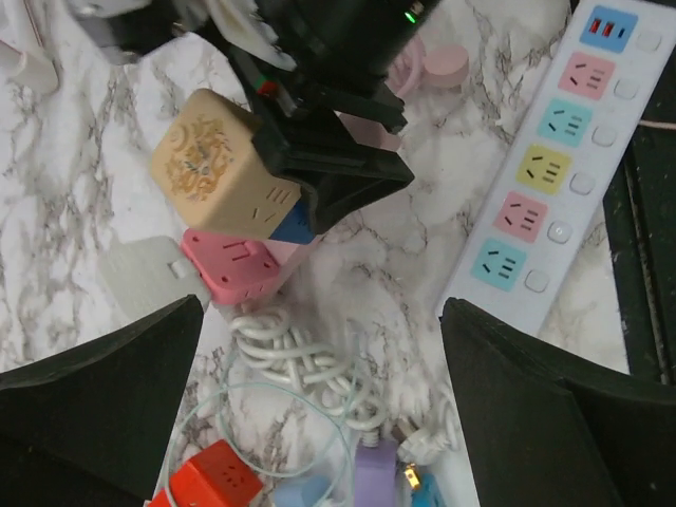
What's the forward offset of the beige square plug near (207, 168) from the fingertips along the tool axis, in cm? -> Roughly 8.3 cm
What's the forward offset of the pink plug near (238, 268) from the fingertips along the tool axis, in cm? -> Roughly 10.7 cm
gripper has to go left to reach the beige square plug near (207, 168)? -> Yes
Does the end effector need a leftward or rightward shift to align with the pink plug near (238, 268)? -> Left
